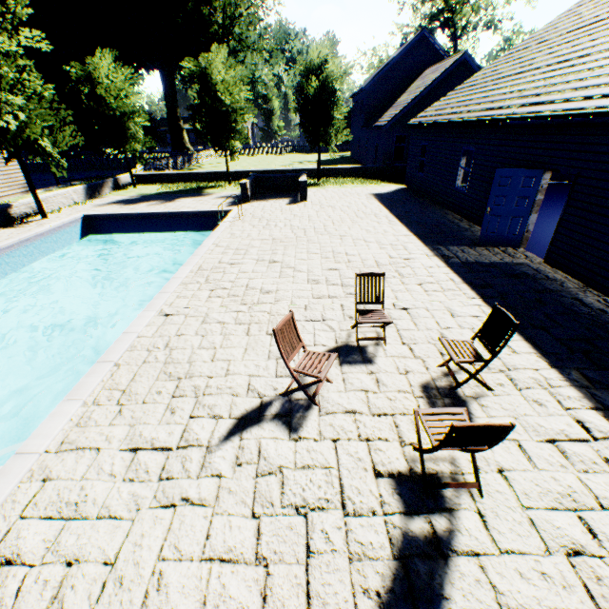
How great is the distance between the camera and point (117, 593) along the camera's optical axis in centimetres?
254

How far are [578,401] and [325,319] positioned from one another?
397 centimetres

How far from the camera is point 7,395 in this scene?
22.7 feet

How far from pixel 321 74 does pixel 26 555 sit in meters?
23.2

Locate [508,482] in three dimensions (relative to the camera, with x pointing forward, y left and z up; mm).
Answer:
(3227, -2163, -1891)

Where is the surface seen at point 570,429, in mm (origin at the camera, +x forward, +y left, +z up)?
(3762, -3286, -1546)

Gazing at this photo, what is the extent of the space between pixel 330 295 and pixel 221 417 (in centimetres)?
379

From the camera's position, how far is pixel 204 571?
2.65 m

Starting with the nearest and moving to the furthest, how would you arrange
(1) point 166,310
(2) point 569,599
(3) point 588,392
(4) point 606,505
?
(2) point 569,599, (4) point 606,505, (3) point 588,392, (1) point 166,310

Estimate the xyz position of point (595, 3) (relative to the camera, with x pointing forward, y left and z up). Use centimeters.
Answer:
(1061, -1013, 1049)

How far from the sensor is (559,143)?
765 cm

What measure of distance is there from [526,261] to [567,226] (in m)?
1.20

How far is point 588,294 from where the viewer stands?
666cm

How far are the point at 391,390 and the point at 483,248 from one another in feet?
23.3

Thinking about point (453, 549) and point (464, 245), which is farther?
point (464, 245)

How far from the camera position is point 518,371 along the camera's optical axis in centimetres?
467

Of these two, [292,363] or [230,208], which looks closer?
[292,363]

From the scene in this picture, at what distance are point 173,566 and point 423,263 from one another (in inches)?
319

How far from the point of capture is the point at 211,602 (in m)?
2.47

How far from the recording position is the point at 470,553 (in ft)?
8.88

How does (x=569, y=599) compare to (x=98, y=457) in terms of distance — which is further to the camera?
(x=98, y=457)

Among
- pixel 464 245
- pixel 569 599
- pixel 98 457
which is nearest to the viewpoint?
pixel 569 599

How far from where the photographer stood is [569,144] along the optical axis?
24.1 ft
